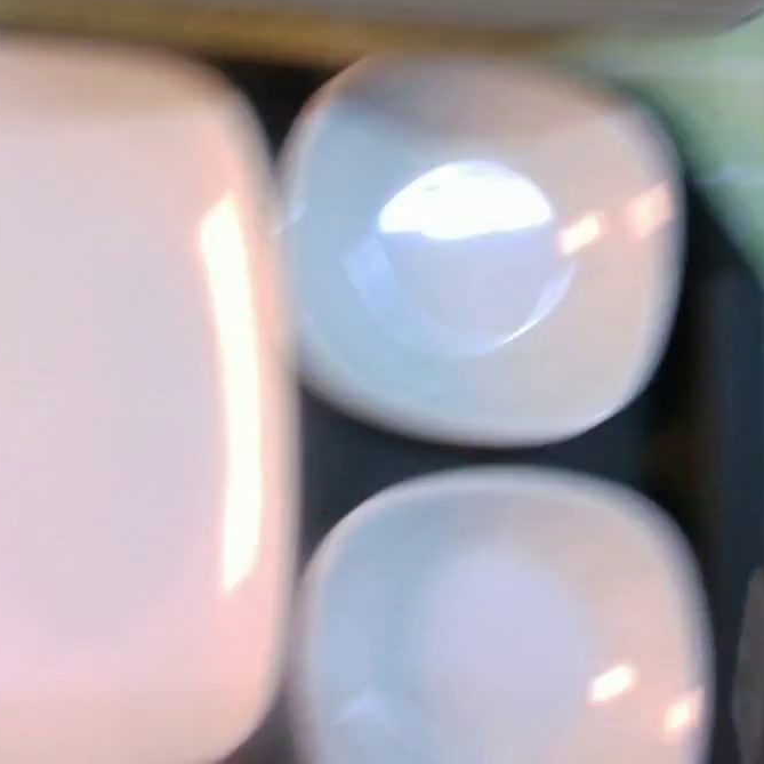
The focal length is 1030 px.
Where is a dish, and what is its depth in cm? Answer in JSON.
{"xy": [505, 622], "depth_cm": 33.0}
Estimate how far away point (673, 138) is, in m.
0.341
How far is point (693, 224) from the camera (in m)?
0.340
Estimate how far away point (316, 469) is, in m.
0.322
